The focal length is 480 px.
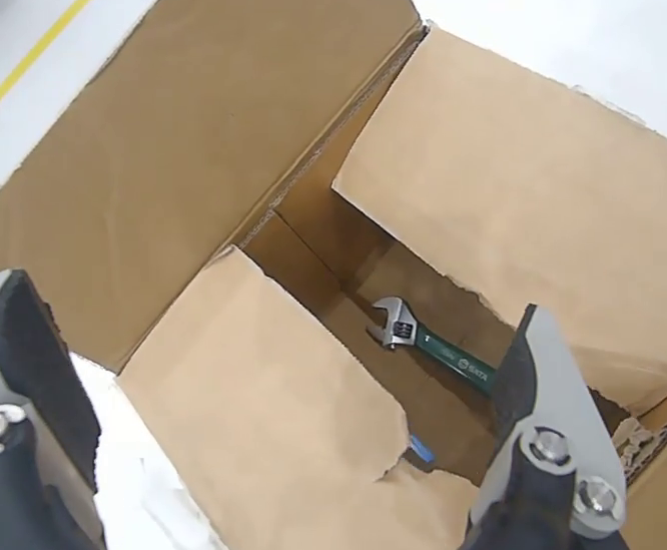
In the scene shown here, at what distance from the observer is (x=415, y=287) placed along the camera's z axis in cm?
41.9

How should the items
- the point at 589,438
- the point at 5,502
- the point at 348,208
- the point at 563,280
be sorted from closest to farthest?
the point at 5,502 < the point at 589,438 < the point at 563,280 < the point at 348,208

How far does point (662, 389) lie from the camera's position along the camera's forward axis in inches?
9.20

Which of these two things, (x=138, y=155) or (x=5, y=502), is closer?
(x=5, y=502)

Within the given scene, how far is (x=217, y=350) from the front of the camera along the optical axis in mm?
280

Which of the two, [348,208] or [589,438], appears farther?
[348,208]

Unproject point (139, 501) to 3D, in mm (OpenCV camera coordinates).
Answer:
(-187, 220, 439)

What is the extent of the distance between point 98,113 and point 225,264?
0.112 m

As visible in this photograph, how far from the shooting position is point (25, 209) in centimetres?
24.3

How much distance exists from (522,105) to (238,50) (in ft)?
0.515

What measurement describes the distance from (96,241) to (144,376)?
0.089 metres

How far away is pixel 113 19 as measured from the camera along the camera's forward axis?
5.864ft

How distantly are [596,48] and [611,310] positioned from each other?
1.059 ft

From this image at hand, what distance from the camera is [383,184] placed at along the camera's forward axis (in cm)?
29.8

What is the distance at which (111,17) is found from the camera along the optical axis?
70.72 inches

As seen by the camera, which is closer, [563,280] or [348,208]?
[563,280]

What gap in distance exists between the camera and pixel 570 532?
0.075 metres

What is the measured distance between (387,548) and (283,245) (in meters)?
0.200

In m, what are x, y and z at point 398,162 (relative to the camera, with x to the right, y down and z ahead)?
(0.039, -0.067, 0.295)

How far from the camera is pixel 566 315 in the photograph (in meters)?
0.246

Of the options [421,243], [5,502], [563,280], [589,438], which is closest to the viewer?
[5,502]

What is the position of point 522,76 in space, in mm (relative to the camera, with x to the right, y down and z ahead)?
(103, -109, 274)
